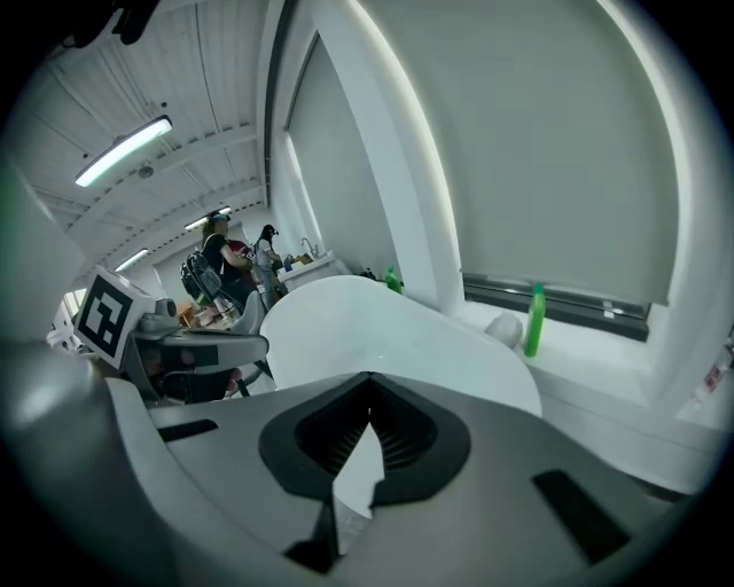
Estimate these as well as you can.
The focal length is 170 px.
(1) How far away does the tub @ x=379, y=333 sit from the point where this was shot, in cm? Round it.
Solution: 102
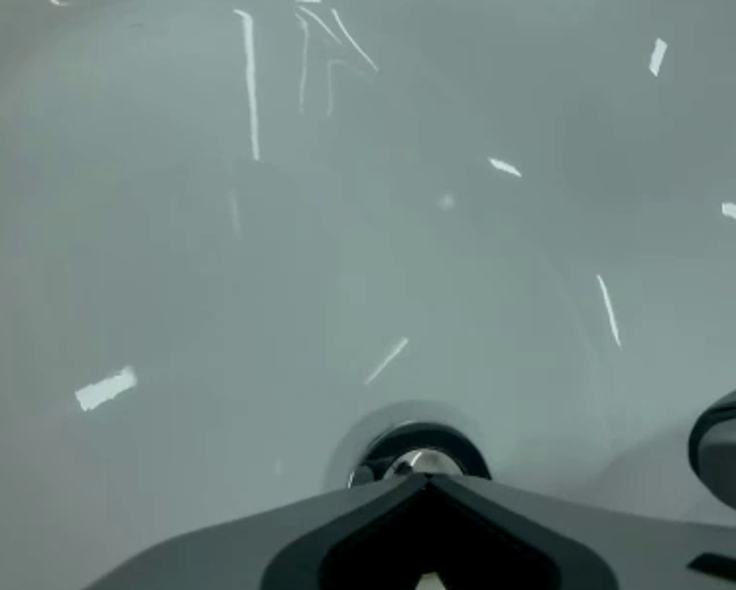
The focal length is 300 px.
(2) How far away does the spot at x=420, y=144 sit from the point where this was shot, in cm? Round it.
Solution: 18
